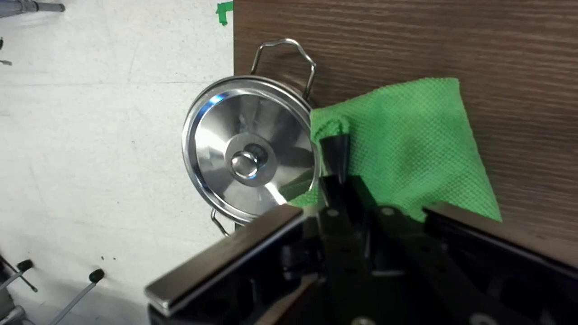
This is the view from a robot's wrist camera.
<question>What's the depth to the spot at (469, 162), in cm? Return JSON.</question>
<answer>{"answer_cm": 16.9}</answer>
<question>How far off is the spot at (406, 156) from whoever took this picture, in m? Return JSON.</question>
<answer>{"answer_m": 0.174}</answer>
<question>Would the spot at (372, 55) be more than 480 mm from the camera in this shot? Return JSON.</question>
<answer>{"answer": false}</answer>
